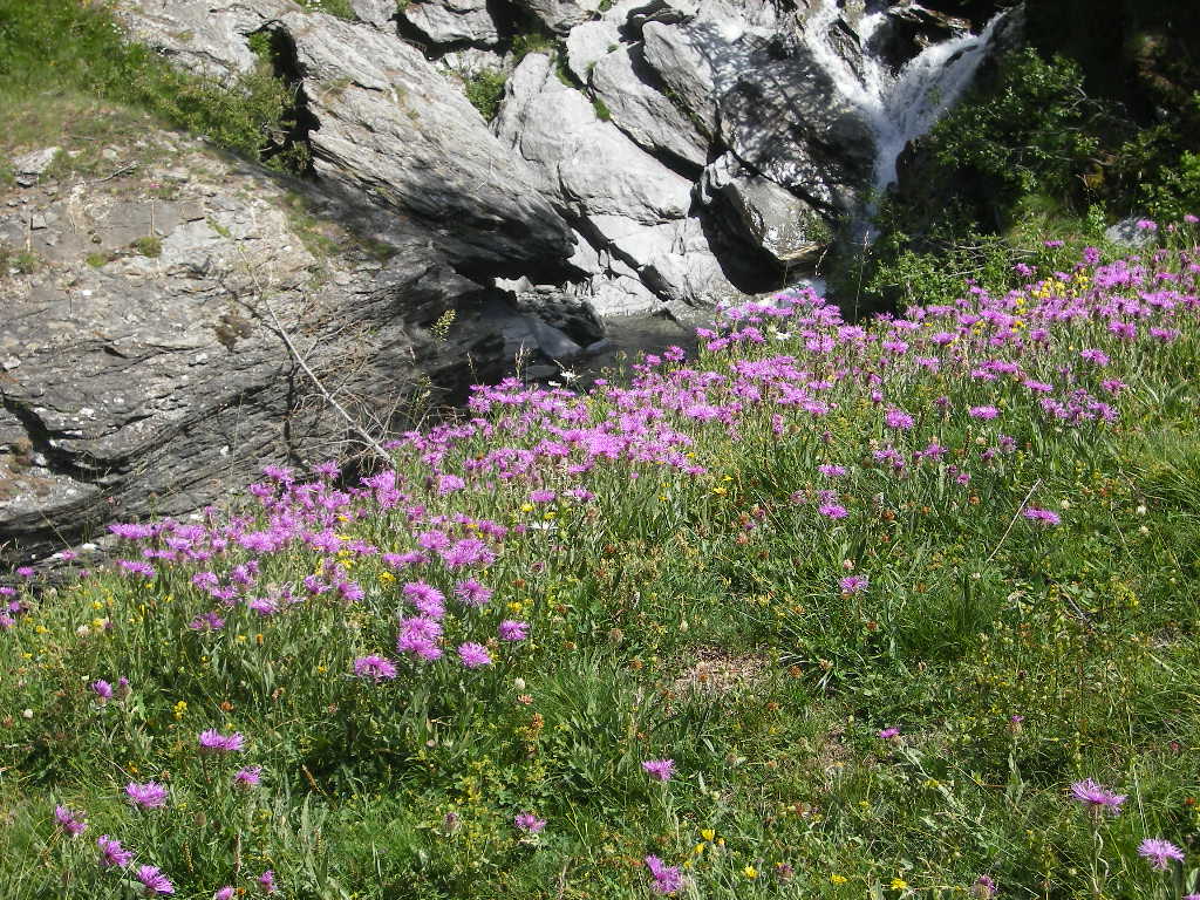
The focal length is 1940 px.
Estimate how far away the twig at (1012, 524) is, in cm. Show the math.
Edges: (1041, 479), (985, 563)
True size ~ 17.7 cm
Size in pixels = sqrt((1041 - 985)**2 + (563 - 479)**2) = 101 px
Distance = focal length * true size / size in pixels = 1940 * 17.7 / 101 = 340.0 cm
